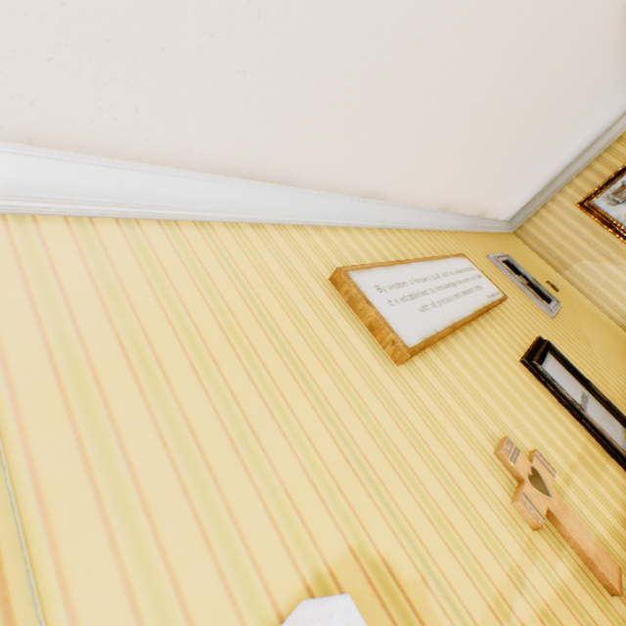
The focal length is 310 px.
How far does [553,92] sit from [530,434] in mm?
3305

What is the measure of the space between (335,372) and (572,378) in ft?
8.02

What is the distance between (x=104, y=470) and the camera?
718 millimetres

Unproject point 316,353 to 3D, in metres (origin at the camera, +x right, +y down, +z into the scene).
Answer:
(0.01, 0.17, 1.31)

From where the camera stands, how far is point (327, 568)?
82 cm

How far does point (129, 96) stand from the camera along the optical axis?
1150 mm

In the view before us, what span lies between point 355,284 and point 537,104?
3053 mm

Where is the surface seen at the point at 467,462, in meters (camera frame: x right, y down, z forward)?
(0.66, 0.64, 1.34)

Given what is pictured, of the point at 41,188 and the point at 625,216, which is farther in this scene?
the point at 625,216

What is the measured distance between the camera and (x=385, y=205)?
109 inches

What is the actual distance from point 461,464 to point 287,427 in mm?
806

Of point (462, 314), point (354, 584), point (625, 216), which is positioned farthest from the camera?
point (625, 216)

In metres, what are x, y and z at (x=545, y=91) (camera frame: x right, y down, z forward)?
(2.18, -2.08, 2.93)

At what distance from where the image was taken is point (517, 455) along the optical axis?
1.48 meters

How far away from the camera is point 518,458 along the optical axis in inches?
57.8

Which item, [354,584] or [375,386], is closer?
[354,584]

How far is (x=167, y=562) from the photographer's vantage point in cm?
67

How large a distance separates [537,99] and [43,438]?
4.23 metres

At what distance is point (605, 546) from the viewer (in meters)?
1.44

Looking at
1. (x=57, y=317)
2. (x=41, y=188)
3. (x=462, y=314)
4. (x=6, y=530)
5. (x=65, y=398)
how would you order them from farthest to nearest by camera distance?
(x=462, y=314) → (x=41, y=188) → (x=57, y=317) → (x=65, y=398) → (x=6, y=530)

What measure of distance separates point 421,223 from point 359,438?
268 centimetres

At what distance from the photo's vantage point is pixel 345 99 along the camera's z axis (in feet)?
5.61
